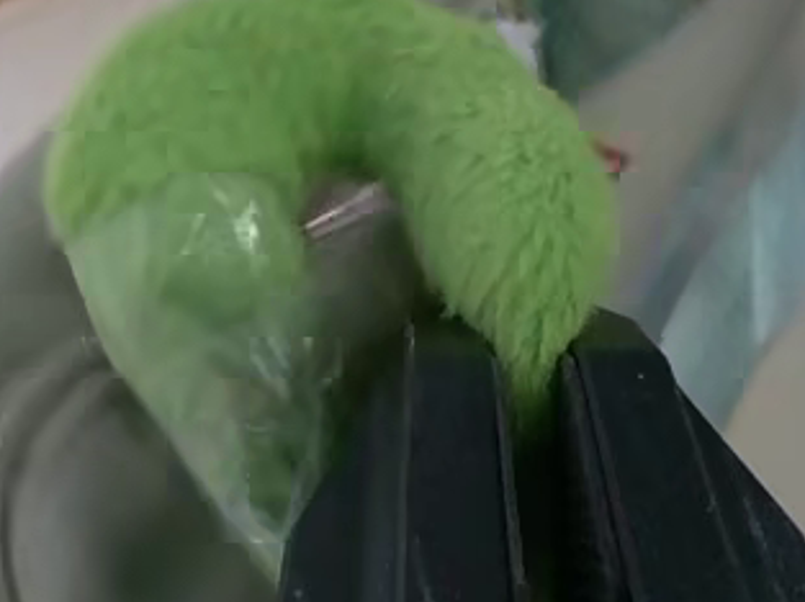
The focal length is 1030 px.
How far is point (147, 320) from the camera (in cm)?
9.0
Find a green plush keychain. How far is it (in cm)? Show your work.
Pixel: (279, 86)
Edge pixels: (108, 354), (553, 96)
Span in the image = √((553 − 108)² + (354 − 96)²) = 514 px
Real span ≈ 4.6 cm
Depth = focal length × real span ÷ span in the image = 1030 × 4.6 ÷ 514 = 9.2 cm
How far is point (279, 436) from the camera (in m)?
0.09
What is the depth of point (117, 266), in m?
0.09
